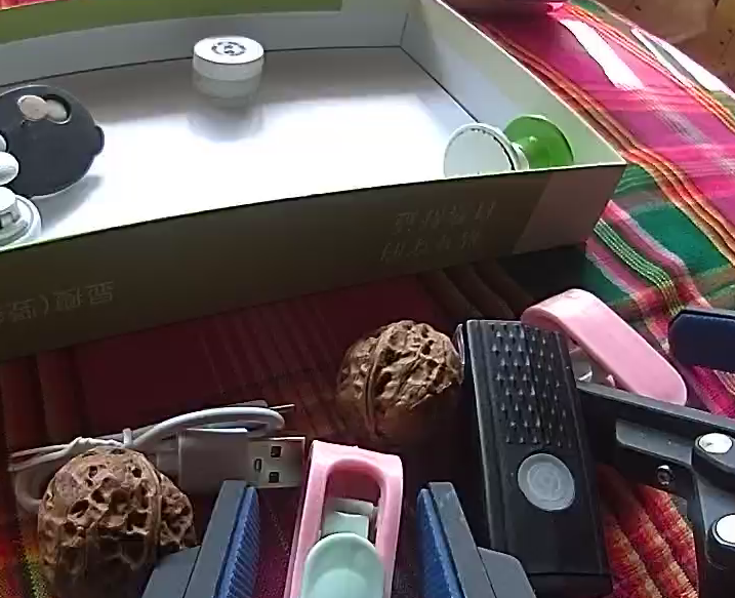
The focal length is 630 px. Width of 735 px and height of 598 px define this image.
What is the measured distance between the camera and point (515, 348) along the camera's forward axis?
0.142 m

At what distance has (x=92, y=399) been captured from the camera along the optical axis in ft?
0.443

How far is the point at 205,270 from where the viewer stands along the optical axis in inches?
5.70

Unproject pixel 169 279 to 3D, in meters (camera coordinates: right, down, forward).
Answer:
(-0.046, -0.005, 0.141)

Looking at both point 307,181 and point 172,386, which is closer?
point 172,386

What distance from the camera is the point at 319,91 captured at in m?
0.248

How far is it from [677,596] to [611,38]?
40.6cm

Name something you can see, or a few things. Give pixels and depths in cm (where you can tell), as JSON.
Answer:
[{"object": "mint insert", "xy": [342, 568], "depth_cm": 10.2}, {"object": "black fob", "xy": [33, 137], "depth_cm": 16.8}, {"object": "white USB cable", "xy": [192, 440]}, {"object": "white disc", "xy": [228, 61], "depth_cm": 21.7}, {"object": "black ridged remote", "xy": [530, 455], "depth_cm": 12.3}]

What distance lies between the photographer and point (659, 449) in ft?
0.393

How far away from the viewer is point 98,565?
0.088 meters

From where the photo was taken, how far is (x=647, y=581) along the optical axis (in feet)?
0.425

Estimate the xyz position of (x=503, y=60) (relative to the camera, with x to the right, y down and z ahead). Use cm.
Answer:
(5.4, -9.5, 23.3)

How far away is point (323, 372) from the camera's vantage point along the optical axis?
0.154 m

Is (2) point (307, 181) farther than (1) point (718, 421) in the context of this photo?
Yes

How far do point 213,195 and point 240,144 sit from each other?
3.1 cm

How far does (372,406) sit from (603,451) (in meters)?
0.055

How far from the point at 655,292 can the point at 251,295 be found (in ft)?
0.446

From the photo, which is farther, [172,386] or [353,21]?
[353,21]
